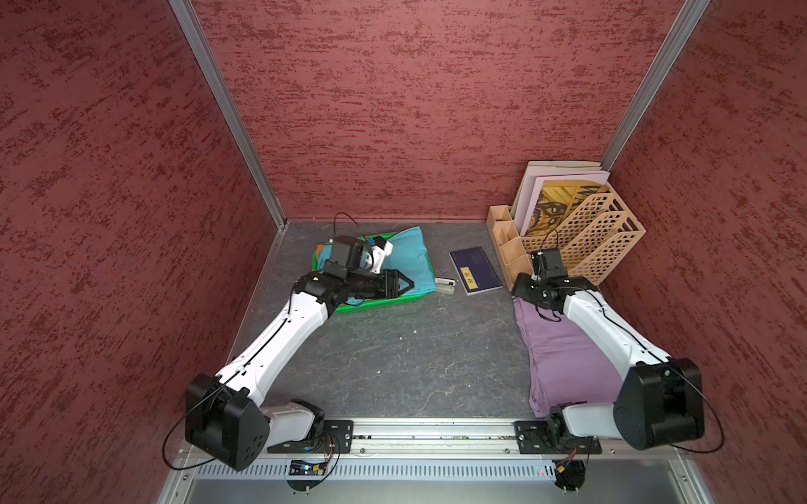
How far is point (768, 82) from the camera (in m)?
0.581
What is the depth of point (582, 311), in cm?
56.1
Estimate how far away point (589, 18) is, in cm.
73.7
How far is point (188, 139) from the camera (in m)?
0.757
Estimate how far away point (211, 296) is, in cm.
84.3
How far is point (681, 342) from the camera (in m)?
0.764
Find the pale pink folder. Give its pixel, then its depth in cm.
(537, 173), 100.0 cm
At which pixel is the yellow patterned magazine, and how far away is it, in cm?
(556, 200), 99.6 cm
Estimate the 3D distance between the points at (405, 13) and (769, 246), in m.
0.902
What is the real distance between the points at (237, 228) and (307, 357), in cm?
46.5
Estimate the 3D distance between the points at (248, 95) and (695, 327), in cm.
132.2
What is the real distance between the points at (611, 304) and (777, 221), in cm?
49.8
